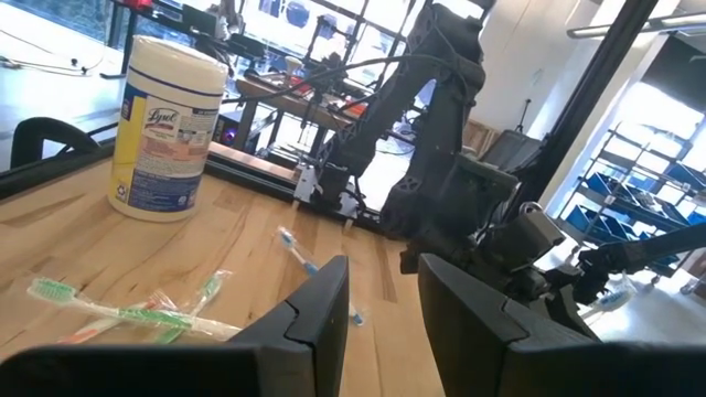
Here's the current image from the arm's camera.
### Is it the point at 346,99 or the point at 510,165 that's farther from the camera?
The point at 510,165 is further.

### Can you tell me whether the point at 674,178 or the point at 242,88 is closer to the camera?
Closer: the point at 242,88

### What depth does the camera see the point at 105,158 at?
Roughly 0.55 meters from the viewpoint.

